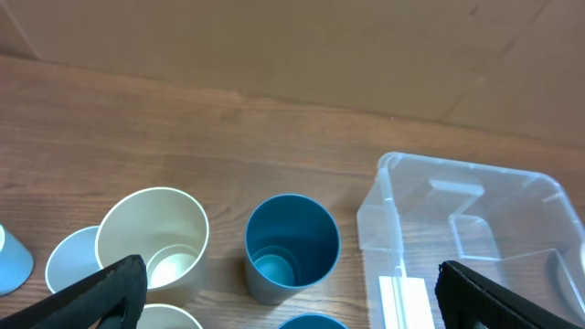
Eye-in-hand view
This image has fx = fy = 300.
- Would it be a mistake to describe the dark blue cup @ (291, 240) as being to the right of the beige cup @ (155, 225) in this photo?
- No.
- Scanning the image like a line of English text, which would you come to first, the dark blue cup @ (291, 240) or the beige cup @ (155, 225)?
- The beige cup.
